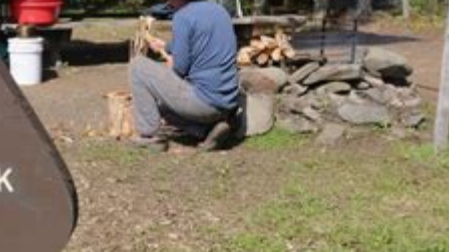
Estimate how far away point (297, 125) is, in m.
7.344
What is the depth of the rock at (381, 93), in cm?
753.3
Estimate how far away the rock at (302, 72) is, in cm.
780.1
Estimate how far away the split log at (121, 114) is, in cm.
723.4
